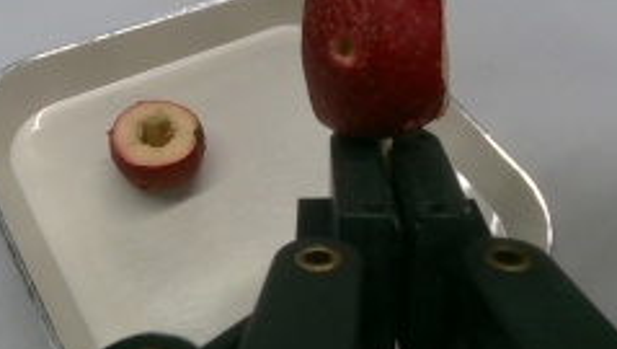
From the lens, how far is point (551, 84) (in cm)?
25.1

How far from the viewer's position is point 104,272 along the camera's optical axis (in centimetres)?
16.8

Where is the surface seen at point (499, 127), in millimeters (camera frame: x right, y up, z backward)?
(79, 20, -230)

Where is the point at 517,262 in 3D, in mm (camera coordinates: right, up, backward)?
(24, -10, -65)

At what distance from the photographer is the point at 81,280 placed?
0.165 meters

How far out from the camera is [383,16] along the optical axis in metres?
0.071

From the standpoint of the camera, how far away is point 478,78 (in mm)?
244

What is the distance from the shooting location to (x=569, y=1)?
0.951ft

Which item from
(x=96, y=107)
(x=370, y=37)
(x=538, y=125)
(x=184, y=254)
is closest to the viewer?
(x=370, y=37)

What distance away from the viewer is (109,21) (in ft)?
0.741

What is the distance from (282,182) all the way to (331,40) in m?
0.122

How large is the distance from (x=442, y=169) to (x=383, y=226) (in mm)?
14

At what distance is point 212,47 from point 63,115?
0.062 m

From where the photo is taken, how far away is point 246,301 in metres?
0.170

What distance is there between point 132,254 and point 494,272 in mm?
133

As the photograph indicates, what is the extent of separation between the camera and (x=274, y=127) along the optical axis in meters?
0.207

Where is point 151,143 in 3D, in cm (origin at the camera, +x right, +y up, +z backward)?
(-5.1, 1.0, -18.4)

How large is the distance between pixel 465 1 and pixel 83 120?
189mm

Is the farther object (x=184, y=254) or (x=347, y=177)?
(x=184, y=254)

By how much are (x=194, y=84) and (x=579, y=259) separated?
0.510 ft

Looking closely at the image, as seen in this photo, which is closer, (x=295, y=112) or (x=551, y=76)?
(x=295, y=112)

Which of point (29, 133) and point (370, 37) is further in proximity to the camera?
point (29, 133)

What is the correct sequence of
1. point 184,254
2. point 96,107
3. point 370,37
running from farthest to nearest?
1. point 96,107
2. point 184,254
3. point 370,37
